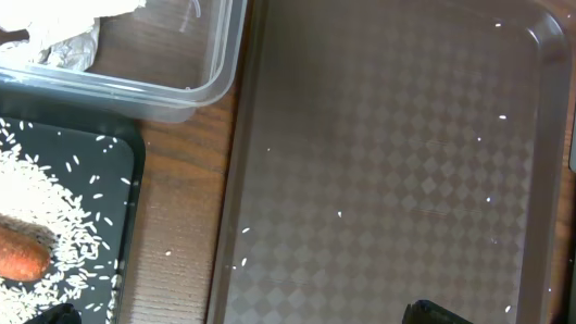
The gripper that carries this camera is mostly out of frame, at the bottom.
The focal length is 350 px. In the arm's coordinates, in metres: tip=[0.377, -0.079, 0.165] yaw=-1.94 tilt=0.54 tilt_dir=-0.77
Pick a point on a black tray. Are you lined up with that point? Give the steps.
Black tray: at (70, 125)
Spot straight below the gripper: (186, 249)
Offset right in the image ≈ -0.082 m
Offset up in the image ≈ 0.087 m
Image right, in the arm's axes = (cos(yaw), sin(yaw)) = (cos(-1.94), sin(-1.94)) = (-0.361, -0.933)
Image up, in the arm's axes = (-sin(yaw), cos(yaw)) = (0.933, -0.361)
Move = offset right × image right + offset up × image up = -0.082 × (-0.361, -0.933) + 0.087 × (0.933, -0.361) = (0.111, 0.045) m
Goal = tip + move = (0.377, -0.079) + (0.111, 0.045) = (0.488, -0.034) m
Length of the move = √(0.111² + 0.045²) = 0.120 m
Lined up (within 0.02 m)? 0.120 ≥ 0.02, so no
